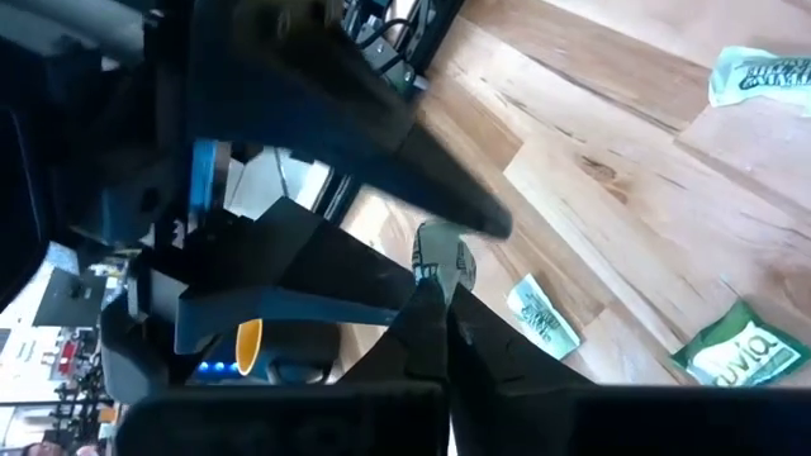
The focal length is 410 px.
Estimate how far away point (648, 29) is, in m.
0.27
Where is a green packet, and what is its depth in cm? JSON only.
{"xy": [741, 354], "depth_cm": 19.2}
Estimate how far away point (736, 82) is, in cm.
21.5
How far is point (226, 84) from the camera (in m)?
0.08
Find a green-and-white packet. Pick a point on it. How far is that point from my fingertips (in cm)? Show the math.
Where the fingertips would meet: at (446, 303), depth ≈ 11.0 cm
Green-and-white packet: at (548, 329), depth ≈ 28.3 cm
Forward = object depth − fingertip depth = 28.3 − 11.0 = 17.3 cm
Right of the fingertips ≈ 8.7 cm
Down from the fingertips ≈ 4.9 cm
Total distance = √(forward² + right² + down²) = √(17.3² + 8.7² + 4.9²) = 20.0 cm
